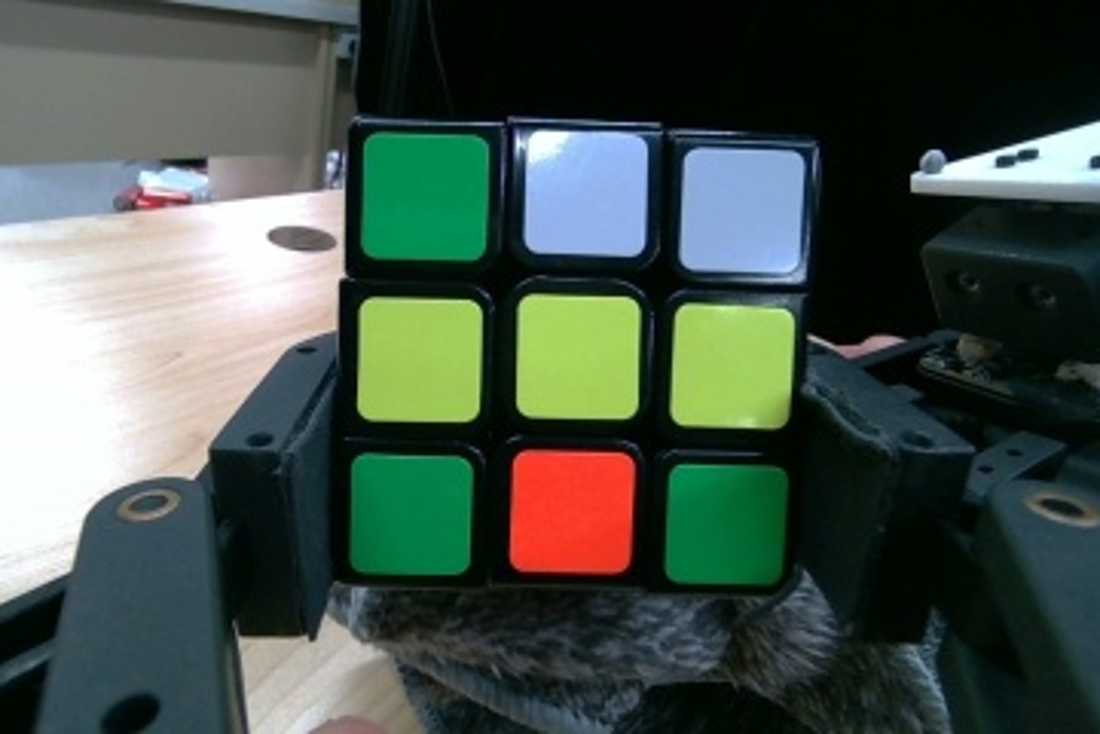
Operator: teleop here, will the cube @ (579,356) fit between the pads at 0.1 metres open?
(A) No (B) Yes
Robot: B
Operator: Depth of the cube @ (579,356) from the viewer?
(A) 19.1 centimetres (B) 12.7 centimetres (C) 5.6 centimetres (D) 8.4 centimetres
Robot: D
